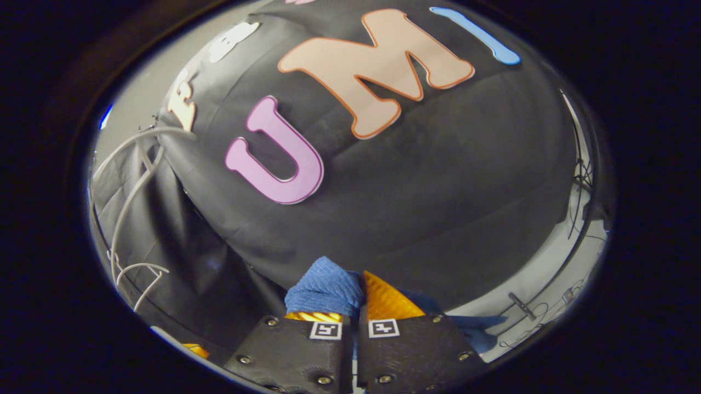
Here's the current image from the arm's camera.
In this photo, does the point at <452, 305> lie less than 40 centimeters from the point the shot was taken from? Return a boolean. false
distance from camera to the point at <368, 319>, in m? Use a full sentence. The point at <368, 319> has a depth from the camera of 0.074 meters.
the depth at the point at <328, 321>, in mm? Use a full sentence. The depth of the point at <328, 321> is 72 millimeters.
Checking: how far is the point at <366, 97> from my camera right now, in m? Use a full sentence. The range from the camera to the point at <366, 97> is 0.287 meters.
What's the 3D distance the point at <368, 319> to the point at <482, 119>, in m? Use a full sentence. Between the point at <368, 319> and the point at <482, 119>, the distance is 0.416 meters.
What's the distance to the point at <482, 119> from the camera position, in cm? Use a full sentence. The point at <482, 119> has a depth from the camera of 25.1 centimeters.
